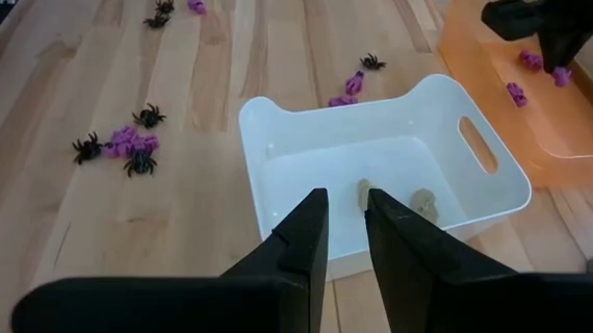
Distance from the claw tips to the white tray seen at [294, 122] is estimated at 195 mm.
